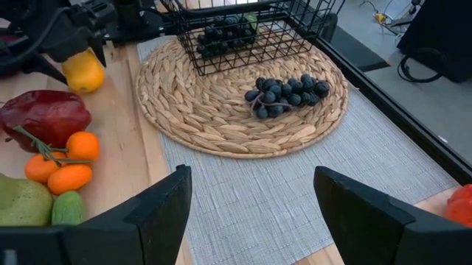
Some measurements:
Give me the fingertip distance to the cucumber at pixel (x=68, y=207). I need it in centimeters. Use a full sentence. The straight-line distance between the gripper tips and the cucumber at pixel (x=68, y=207) is 22.9 centimeters.
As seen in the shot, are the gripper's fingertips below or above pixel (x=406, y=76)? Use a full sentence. In the shot, the gripper's fingertips are below pixel (x=406, y=76).
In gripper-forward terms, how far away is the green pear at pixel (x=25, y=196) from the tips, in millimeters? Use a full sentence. The forward distance from the fingertips along the gripper's axis to the green pear at pixel (x=25, y=196) is 93 millimeters.
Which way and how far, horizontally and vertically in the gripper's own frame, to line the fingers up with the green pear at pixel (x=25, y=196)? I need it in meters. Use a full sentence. It's 0.209 meters left and 0.079 meters down in the gripper's frame.
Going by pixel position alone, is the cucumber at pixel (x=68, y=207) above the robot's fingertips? No.
